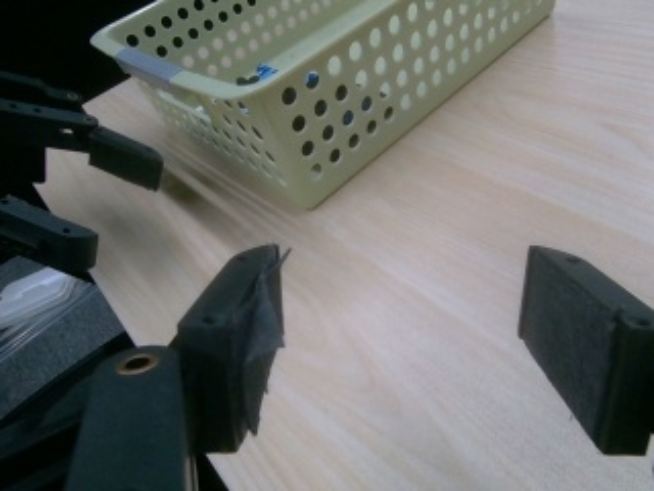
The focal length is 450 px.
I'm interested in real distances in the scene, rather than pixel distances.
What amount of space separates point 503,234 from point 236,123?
14.9 centimetres

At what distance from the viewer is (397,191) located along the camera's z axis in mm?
249

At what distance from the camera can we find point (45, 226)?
199 mm

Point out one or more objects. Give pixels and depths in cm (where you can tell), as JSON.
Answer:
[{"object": "clear plastic bag", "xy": [31, 297]}, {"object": "basket", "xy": [358, 93], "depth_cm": 23.9}]

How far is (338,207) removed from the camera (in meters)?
0.26

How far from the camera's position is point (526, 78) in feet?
0.94

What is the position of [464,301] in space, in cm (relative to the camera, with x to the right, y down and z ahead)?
(6.0, 2.5, 19.0)

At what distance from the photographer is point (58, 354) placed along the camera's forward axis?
119.7 centimetres

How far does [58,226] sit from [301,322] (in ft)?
0.37

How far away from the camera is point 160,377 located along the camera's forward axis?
6.5 cm

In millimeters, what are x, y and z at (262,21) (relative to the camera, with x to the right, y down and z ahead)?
(-56, -198, 397)

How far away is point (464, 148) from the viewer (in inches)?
10.15

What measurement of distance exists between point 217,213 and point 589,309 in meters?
0.24

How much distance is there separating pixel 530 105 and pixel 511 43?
76 millimetres

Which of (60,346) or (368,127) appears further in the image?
(60,346)

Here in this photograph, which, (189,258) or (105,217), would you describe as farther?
(105,217)

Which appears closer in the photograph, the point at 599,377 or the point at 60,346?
the point at 599,377

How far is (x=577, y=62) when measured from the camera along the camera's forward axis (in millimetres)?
284
